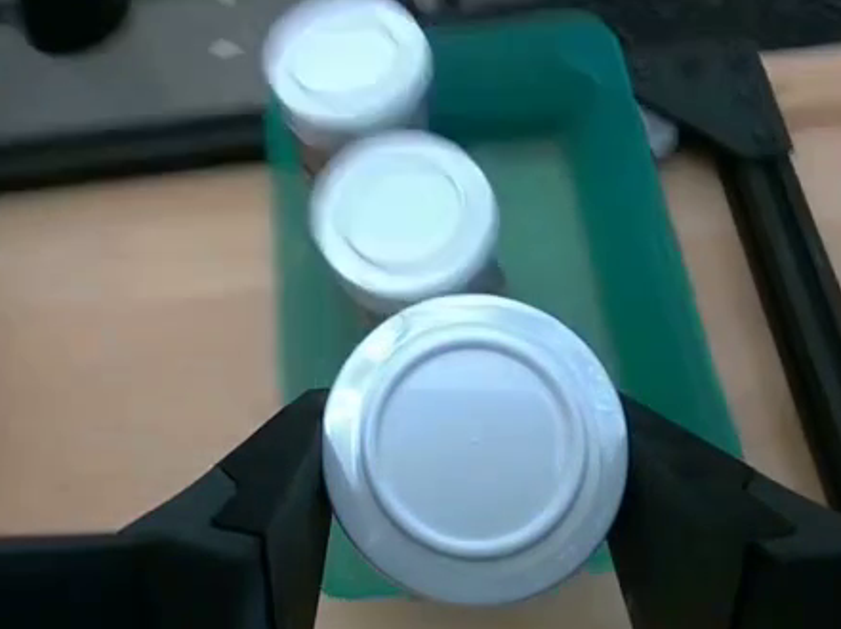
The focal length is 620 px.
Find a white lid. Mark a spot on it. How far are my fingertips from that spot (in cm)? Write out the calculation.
Where the fingertips would meet: at (471, 414), depth ≈ 10.9 cm
White lid: at (475, 429), depth ≈ 8.7 cm
Ahead = object depth - fingertip depth = 8.7 - 10.9 = -2.2 cm
Right of the fingertips ≈ -0.2 cm
Down from the fingertips ≈ -0.1 cm
Straight-line distance = √(ahead² + right² + down²) = √((-2.2)² + (-0.2)² + (-0.1)²) = 2.2 cm
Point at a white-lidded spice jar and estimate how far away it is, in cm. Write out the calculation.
Location: (344, 50)
Edges: (277, 99), (423, 38)
Size in pixels = √((423 - 277)² + (99 - 38)²) = 158 px
Actual size ≈ 4.3 cm
Depth = focal length × actual size / size in pixels = 620 × 4.3 / 158 = 16.9 cm
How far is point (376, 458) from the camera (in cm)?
8.5
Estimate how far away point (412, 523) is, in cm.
8.2
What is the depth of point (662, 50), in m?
0.270
